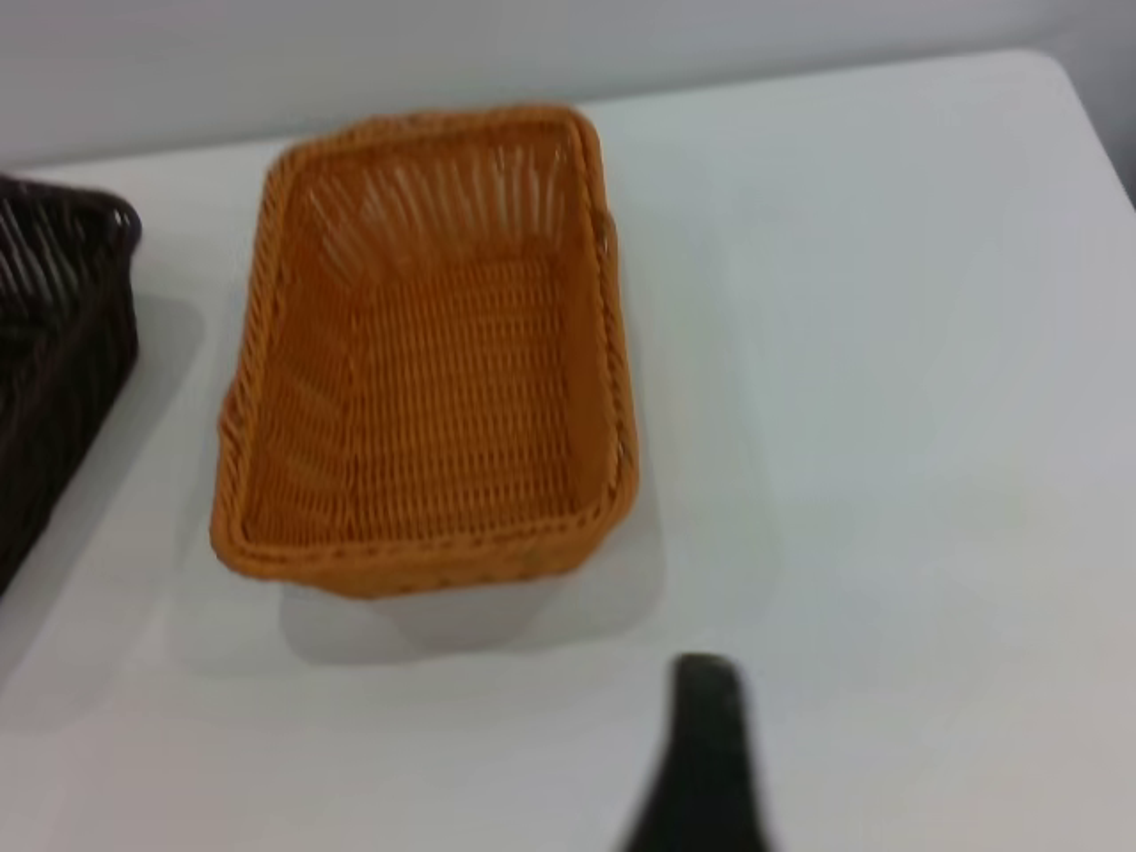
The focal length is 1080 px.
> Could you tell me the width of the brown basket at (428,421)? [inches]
~7.6 in.
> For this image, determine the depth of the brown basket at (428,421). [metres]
~0.603 m.
